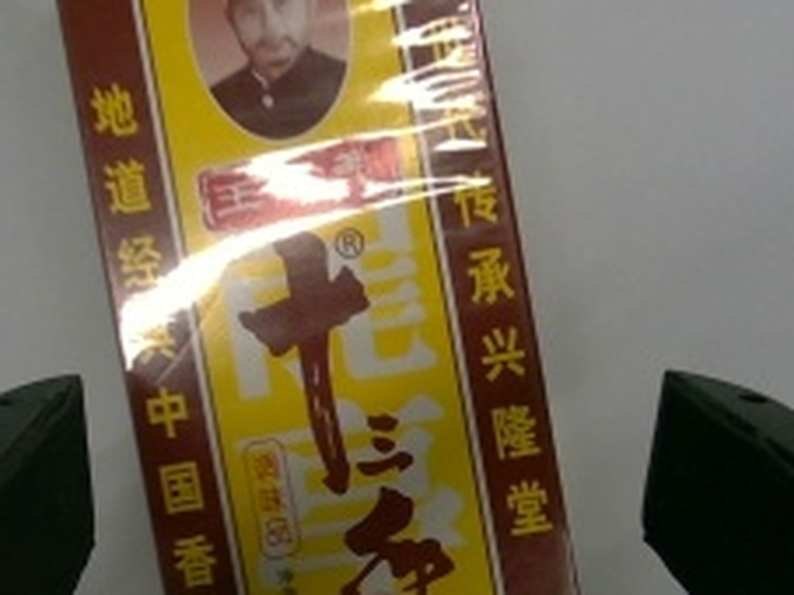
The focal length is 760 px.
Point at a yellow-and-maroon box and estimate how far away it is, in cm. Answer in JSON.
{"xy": [299, 159], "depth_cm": 10.6}
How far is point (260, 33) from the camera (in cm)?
10.6
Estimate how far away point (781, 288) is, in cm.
12.5
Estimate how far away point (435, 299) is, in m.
0.11
